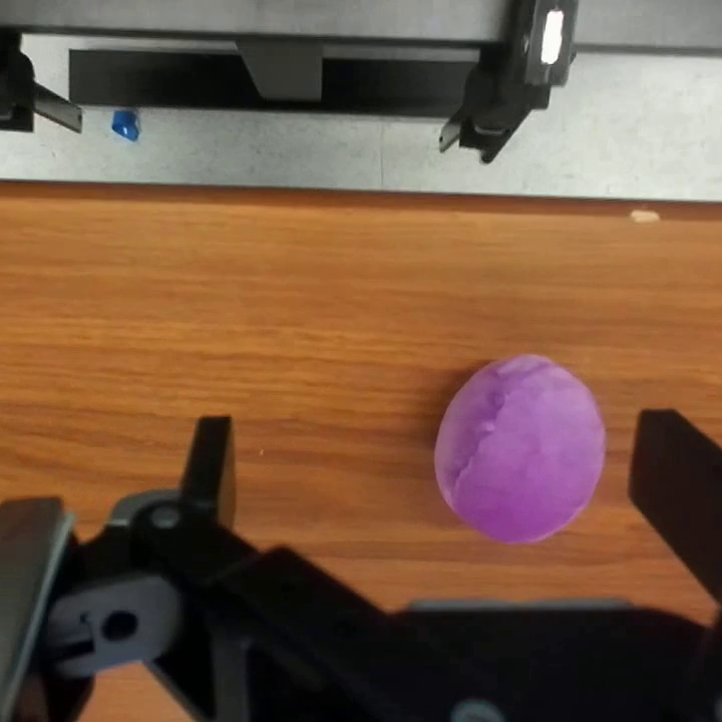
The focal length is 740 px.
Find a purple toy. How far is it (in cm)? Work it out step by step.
Location: (520, 429)
Edges: (450, 402), (590, 495)
Size in the image = √((590 − 450)² + (495 − 402)²) = 168 px
True size ≈ 5.6 cm
Depth = focal length × true size / size in the image = 740 × 5.6 / 168 = 24.7 cm
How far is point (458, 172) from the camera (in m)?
1.042
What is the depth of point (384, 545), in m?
0.316
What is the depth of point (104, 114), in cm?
106.1
